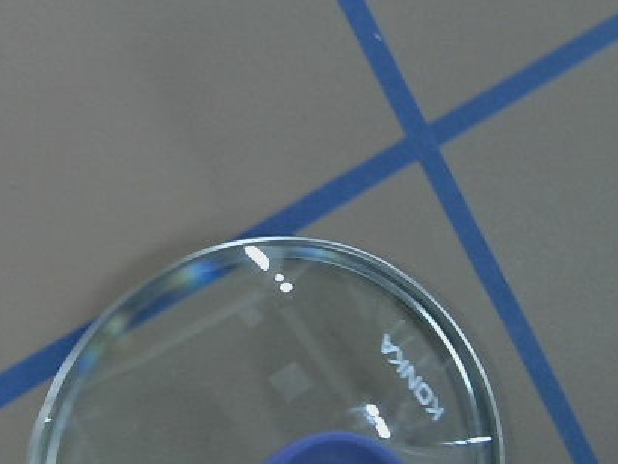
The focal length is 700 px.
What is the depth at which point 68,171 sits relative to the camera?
23.4cm

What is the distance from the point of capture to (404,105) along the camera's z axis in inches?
10.72

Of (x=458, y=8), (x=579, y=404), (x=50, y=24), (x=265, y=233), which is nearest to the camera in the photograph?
(x=50, y=24)

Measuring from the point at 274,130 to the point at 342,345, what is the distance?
0.084 m

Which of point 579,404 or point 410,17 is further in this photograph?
point 579,404

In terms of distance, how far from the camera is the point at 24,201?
0.230 metres

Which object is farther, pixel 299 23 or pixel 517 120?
pixel 517 120

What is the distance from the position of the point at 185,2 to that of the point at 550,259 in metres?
0.178

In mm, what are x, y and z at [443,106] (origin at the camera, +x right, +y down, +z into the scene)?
(53, -49, 278)

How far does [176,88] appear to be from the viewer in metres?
0.245

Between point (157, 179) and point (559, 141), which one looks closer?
point (157, 179)

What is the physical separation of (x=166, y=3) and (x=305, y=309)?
12.1 centimetres

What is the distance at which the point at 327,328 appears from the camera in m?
0.263

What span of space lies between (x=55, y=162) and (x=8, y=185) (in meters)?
0.017

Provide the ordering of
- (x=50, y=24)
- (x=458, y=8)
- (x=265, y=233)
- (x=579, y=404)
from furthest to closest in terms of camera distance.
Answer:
(x=579, y=404)
(x=458, y=8)
(x=265, y=233)
(x=50, y=24)

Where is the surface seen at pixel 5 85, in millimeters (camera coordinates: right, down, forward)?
(-101, -49, 227)

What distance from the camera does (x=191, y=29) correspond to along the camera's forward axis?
0.246m

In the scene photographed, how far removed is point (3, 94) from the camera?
22.7 centimetres

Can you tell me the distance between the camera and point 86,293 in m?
0.237

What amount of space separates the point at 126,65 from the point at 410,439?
0.174 meters

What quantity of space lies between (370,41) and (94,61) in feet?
0.339

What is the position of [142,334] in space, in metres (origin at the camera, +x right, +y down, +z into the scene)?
(-0.058, 0.036, 0.244)

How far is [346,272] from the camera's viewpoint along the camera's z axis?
0.265 metres
